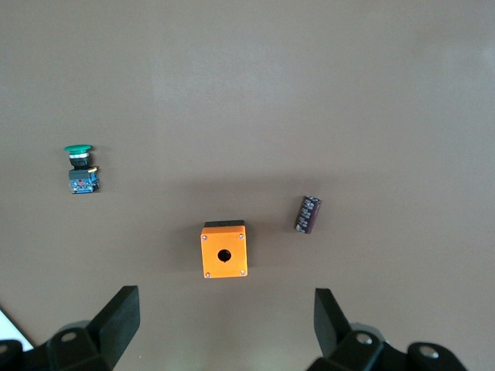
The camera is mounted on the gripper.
the green-capped button along-axis offset from fingertips = 331 millimetres.
Wrist image vertical direction from the tool axis for the green-capped button = Up.
fingertips → the dark cylinder = 375 millimetres.
the green-capped button left-right relation to gripper = Left.
